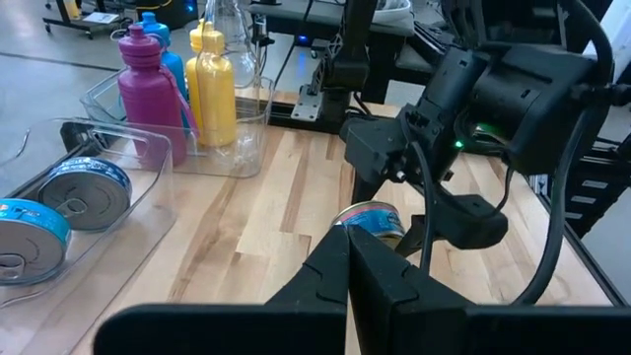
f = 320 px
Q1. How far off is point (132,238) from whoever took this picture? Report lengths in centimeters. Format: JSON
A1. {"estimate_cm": 38.1}

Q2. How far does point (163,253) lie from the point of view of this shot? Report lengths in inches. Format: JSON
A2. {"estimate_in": 14.5}

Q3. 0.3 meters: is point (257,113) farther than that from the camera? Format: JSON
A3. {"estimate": true}

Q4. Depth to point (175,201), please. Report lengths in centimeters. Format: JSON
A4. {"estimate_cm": 44.0}

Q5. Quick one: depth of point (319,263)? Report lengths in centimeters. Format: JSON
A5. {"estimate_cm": 7.5}

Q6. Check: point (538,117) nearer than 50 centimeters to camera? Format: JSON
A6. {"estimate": true}

